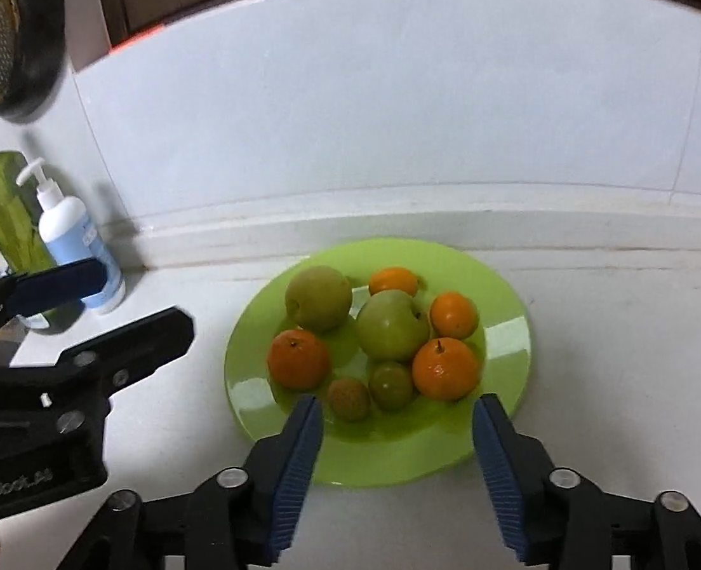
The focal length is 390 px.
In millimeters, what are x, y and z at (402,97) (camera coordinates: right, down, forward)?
(39, -151, 287)

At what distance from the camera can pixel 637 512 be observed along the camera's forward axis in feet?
0.175

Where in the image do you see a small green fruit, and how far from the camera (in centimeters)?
(390,384), 23.4 centimeters

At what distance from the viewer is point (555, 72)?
0.246 meters

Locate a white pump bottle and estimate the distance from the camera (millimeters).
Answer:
(75, 236), 326 millimeters

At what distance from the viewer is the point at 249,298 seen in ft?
1.182

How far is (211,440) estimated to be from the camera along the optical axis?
0.832 feet

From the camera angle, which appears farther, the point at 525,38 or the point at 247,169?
the point at 247,169

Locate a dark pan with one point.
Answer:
(5, 39)

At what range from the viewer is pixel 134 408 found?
285 millimetres

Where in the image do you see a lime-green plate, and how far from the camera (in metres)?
(434, 438), 0.214 metres

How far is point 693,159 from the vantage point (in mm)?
254

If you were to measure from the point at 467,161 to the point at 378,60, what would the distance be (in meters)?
0.116

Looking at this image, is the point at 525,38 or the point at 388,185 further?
the point at 388,185

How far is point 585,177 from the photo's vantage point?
0.301 m

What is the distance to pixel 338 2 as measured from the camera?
240 mm

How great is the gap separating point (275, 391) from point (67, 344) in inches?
11.72

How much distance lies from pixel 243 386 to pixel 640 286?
0.344 metres

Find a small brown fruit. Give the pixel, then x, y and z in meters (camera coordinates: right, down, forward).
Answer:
(348, 398), at (-0.002, 0.069, 0.232)

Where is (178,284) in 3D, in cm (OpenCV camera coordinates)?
(-19.0, -0.2, 40.1)

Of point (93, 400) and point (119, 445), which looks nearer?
point (93, 400)

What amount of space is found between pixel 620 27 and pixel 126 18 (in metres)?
0.480
